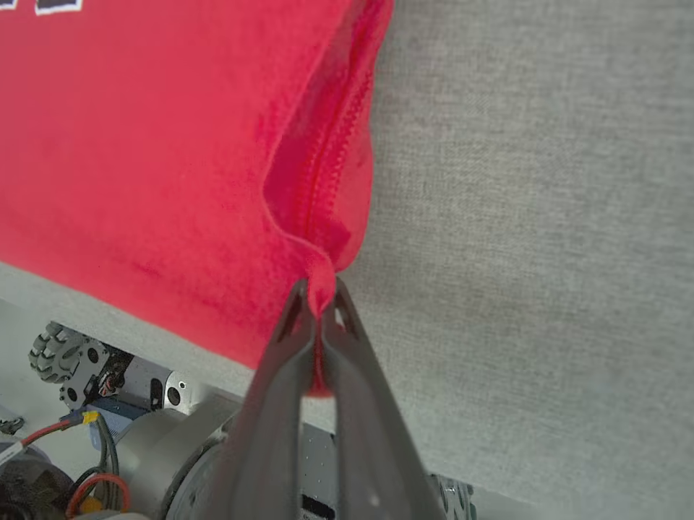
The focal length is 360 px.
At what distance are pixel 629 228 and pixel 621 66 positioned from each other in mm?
46

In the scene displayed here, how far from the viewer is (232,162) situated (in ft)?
0.43

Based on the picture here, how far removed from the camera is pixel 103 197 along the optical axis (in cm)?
15.0

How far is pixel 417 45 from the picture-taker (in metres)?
0.11

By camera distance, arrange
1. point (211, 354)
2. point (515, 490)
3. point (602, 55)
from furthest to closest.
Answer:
point (211, 354), point (515, 490), point (602, 55)

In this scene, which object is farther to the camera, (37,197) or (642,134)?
(37,197)

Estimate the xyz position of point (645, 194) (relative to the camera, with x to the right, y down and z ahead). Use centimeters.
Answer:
(8.5, -1.9, 10.9)

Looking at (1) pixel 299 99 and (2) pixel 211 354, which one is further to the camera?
(2) pixel 211 354

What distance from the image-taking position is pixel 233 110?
0.12 meters

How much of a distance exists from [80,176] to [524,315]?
193 millimetres

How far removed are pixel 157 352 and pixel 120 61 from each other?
13.8cm

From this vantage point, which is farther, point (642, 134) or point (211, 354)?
point (211, 354)

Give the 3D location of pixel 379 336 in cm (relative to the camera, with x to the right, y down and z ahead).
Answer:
(1.2, 2.9, 13.9)

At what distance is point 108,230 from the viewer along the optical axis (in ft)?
0.51

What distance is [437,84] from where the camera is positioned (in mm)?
114

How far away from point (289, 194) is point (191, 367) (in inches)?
4.31

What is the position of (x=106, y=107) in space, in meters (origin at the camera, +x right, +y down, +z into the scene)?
(-0.102, -0.065, 0.139)

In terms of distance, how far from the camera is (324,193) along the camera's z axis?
0.12 m

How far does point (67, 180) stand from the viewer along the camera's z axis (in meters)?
0.15

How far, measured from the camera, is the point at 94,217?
6.08 inches

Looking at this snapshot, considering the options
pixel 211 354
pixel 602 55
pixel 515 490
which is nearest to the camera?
pixel 602 55

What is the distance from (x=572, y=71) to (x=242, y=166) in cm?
10.7

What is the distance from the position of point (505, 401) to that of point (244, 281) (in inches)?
4.20
